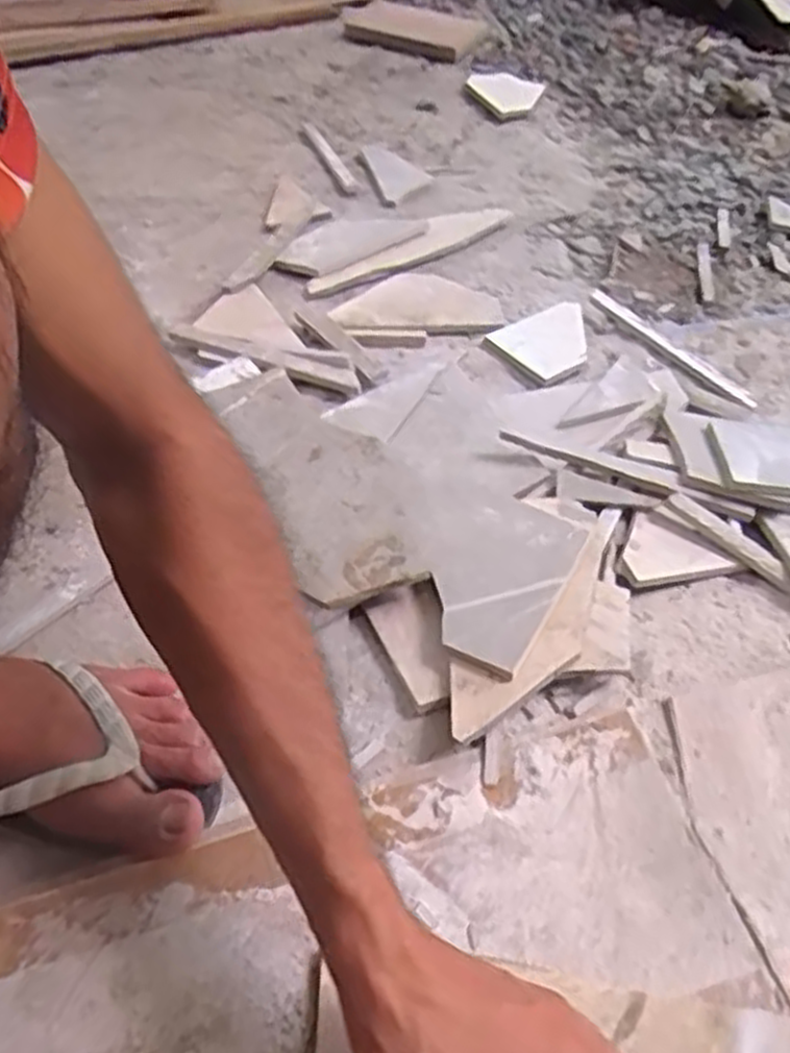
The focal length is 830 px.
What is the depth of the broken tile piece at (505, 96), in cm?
114.8
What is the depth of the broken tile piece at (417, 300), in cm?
82.9
